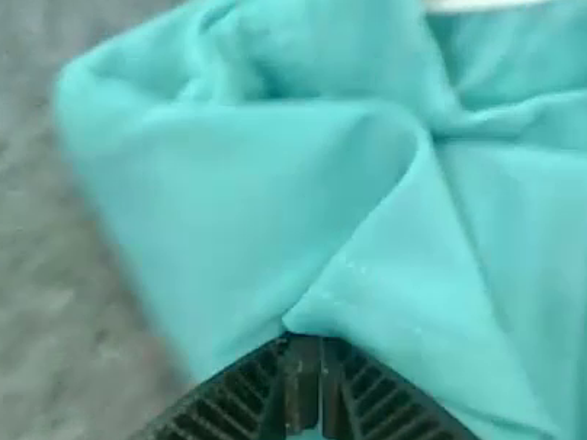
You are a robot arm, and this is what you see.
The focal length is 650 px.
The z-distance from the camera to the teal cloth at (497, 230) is 0.124 m.
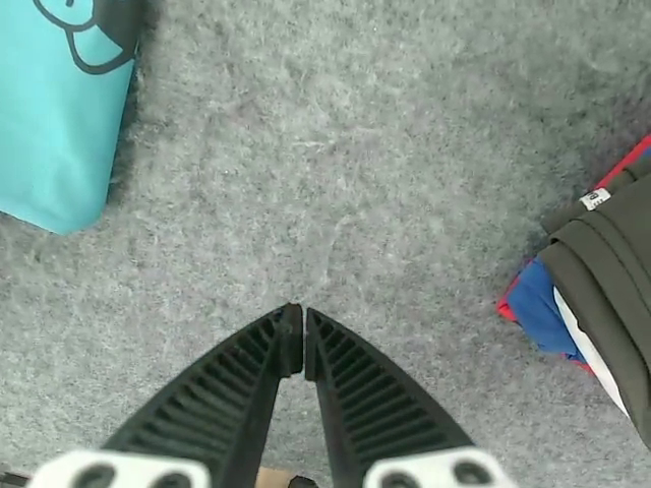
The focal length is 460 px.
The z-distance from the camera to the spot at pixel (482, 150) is 0.225 m.
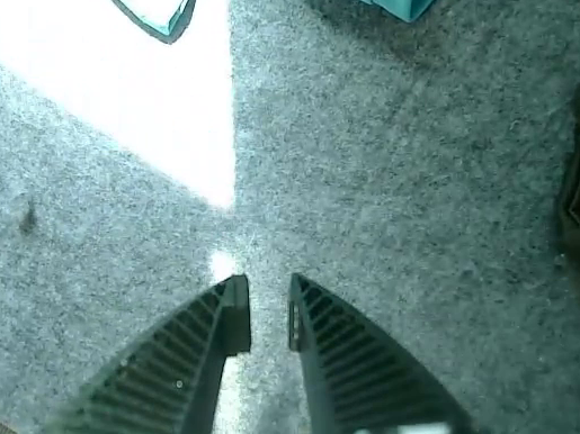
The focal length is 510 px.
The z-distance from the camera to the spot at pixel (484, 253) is 0.245 m.
